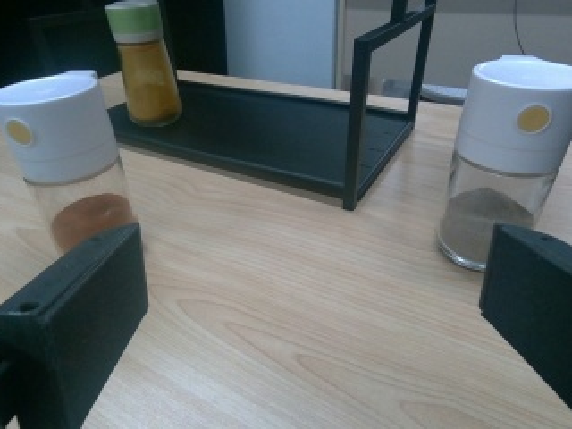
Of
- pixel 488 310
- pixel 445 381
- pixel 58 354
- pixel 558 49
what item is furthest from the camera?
pixel 558 49

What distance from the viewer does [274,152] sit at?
433mm

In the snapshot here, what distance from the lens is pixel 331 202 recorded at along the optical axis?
1.193 ft

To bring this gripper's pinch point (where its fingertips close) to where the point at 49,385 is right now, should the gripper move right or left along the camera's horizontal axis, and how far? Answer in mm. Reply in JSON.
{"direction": "left", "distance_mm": 45}

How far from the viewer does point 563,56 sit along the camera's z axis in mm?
1301

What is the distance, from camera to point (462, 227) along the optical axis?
268mm

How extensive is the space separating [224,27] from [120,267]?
182.4 centimetres

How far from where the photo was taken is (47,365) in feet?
0.195

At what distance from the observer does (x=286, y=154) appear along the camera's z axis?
426 mm

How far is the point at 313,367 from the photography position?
22.0cm

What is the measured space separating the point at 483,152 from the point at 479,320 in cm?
10.4

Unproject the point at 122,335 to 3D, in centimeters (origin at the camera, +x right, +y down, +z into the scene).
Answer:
(-3.5, 2.6, 8.2)

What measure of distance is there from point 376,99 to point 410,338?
466mm

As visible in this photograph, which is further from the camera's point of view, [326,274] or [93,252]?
[326,274]

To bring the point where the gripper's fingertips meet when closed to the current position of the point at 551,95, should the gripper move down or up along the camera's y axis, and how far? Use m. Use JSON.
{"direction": "up", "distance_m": 0.070}

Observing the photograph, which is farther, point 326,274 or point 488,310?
point 326,274

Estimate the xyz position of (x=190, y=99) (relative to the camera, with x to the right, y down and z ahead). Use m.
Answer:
(-0.148, -0.178, 0.598)

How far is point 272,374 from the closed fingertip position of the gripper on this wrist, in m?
0.132

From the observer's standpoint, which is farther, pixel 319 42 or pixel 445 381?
pixel 319 42

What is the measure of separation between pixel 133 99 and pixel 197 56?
48.89 inches

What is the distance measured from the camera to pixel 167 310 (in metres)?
0.258

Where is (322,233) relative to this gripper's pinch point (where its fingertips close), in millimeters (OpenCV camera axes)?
(23, 7, 213)

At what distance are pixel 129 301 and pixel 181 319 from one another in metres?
0.176

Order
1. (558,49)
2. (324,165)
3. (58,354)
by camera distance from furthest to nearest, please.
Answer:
(558,49) > (324,165) > (58,354)

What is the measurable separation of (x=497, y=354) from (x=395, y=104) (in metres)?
0.444

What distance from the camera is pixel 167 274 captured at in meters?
0.288

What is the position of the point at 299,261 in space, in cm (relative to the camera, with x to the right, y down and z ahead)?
(1.0, 3.6, 29.6)
